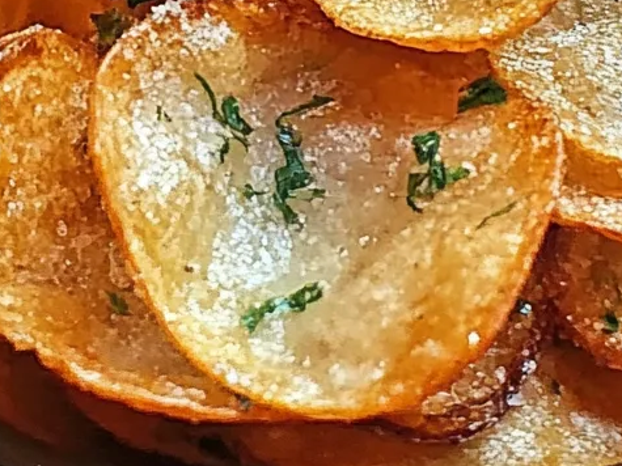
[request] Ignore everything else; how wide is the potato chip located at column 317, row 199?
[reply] 50 mm
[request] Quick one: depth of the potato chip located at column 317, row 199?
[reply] 285 mm
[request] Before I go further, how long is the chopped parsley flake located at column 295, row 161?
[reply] 13 mm
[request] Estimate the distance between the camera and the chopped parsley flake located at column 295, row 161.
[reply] 287 mm
